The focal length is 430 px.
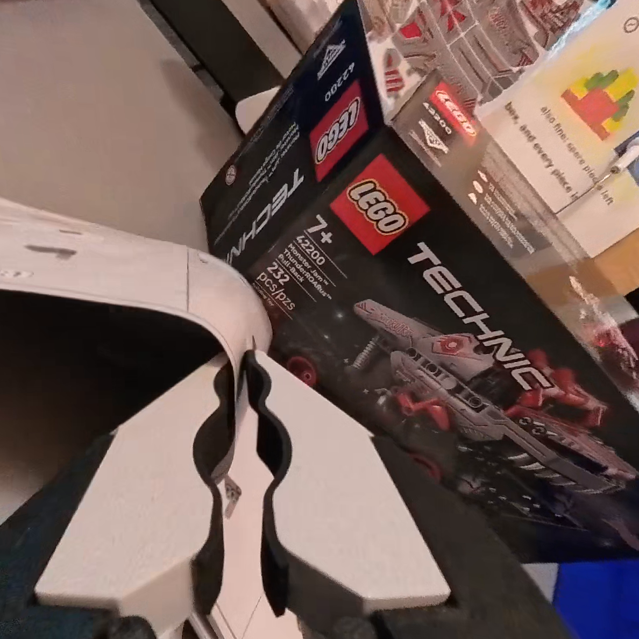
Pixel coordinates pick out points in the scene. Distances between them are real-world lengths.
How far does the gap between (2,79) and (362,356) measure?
25.8cm

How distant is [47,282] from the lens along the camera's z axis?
0.111 m

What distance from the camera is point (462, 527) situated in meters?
0.075

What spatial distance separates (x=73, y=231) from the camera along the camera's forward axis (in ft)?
0.541

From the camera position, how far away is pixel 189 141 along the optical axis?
0.329m

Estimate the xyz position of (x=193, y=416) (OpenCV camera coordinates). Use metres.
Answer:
(-0.029, 0.023, 0.094)

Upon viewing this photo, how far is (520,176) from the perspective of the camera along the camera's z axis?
255 millimetres

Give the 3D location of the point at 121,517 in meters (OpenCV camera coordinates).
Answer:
(-0.034, 0.034, 0.066)

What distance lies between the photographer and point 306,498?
7.6 centimetres

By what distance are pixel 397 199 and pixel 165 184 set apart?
0.555ft

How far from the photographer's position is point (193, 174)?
31.4 cm

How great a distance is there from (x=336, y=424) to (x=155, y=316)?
150mm

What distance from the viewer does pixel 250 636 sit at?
180 millimetres

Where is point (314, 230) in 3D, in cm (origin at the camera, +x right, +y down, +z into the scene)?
(-0.5, -3.9, 21.3)

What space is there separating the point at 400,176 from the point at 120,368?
0.153 meters

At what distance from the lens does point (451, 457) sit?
25.7 centimetres
